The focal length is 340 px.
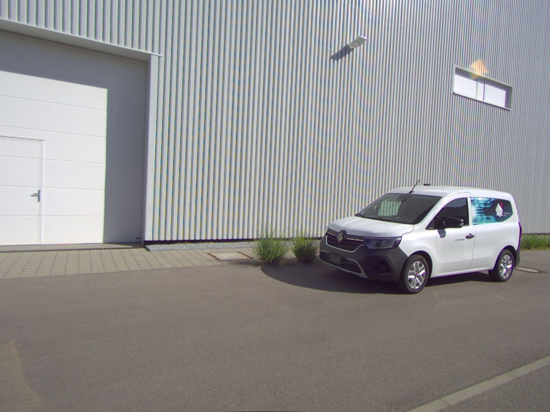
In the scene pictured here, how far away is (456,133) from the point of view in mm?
13914

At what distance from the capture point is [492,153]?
1532cm

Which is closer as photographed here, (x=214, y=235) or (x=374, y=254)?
(x=374, y=254)

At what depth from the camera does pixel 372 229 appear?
18.2 feet

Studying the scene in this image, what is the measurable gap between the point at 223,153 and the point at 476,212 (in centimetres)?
586

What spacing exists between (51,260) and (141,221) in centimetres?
240

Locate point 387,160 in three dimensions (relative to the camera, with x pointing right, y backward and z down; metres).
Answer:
(3.94, -11.96, -1.54)

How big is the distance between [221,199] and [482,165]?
39.9 ft

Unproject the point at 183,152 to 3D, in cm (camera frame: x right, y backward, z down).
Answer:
(-228, -835, -128)

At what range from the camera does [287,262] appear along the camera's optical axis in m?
7.09

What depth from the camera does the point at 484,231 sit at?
6538 mm

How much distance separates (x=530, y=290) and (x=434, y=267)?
194 cm

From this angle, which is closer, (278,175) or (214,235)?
(214,235)

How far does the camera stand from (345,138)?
11.0 meters

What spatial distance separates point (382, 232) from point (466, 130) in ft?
37.0

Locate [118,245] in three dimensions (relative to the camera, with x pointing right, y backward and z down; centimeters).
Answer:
(-373, -794, 92)

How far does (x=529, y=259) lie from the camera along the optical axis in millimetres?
9466

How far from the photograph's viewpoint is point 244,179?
30.2ft

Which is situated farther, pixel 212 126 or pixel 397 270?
pixel 212 126

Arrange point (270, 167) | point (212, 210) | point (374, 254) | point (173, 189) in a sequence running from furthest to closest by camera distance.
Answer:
point (270, 167)
point (212, 210)
point (173, 189)
point (374, 254)

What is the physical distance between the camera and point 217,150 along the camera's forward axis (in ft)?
28.8

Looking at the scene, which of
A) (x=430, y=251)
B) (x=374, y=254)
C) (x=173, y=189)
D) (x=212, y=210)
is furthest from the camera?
(x=212, y=210)

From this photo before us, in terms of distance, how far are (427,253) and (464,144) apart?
414 inches
